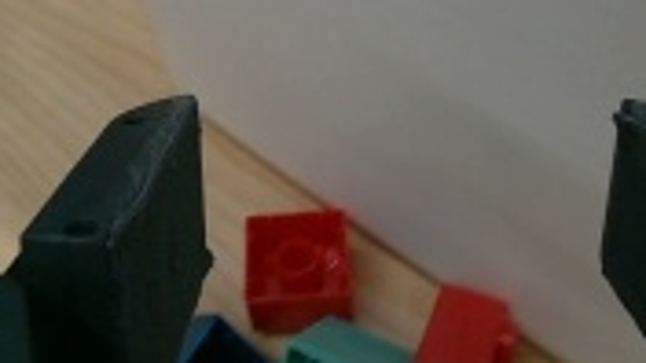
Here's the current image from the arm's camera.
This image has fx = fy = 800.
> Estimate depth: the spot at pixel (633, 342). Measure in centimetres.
19.7
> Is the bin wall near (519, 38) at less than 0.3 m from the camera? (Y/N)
Y
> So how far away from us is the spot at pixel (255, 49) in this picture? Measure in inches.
9.1
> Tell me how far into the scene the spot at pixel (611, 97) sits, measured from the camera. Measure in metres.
0.145
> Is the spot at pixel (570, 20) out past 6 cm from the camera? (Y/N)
Y
